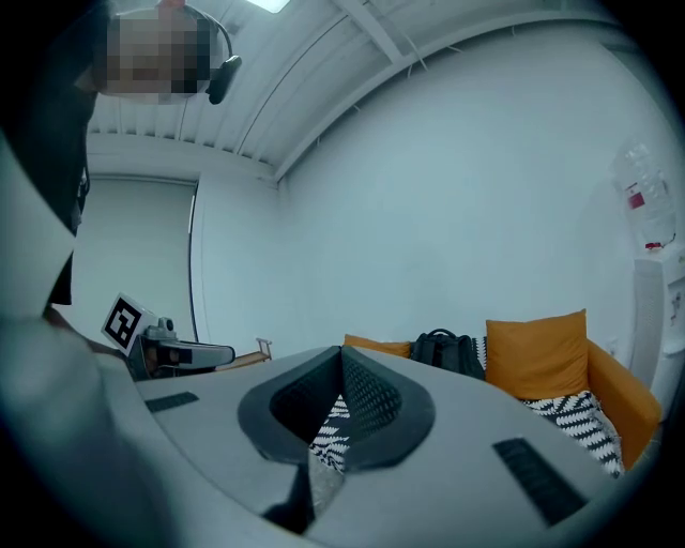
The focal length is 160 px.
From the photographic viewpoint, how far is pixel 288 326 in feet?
5.628

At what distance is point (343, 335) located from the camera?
54.21 inches

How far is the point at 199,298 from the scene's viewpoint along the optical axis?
1.142 metres

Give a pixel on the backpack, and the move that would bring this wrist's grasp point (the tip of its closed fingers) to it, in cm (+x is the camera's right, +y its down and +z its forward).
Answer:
[446,352], offset (46.0, 30.8, 48.8)

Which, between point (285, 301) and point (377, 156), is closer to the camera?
point (377, 156)

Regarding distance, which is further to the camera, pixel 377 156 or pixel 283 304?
pixel 283 304

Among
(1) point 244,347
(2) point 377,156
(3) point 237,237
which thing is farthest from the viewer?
(3) point 237,237

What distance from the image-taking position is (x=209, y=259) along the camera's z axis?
126.6cm

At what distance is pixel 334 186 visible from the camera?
4.626 ft

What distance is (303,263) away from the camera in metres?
1.712

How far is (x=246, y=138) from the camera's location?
4.444 feet

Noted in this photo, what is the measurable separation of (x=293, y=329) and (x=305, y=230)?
1112mm

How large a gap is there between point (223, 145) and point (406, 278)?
2331 millimetres

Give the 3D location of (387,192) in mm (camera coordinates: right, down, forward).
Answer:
(322, -560, 1079)

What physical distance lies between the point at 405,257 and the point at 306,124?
5.754ft

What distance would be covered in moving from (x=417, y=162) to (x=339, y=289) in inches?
44.97

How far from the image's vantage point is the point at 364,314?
1230 mm

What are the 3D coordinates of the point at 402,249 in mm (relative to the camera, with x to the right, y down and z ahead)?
(395, -133, 1031)
